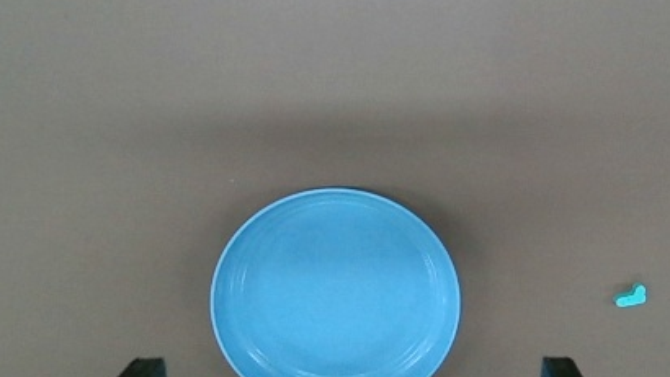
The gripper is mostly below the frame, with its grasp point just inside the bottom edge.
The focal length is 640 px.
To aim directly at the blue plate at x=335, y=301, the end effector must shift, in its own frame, down.
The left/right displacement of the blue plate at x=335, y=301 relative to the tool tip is 3.9 centimeters to the left.
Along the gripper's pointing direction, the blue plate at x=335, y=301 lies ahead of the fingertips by 34.8 centimeters.
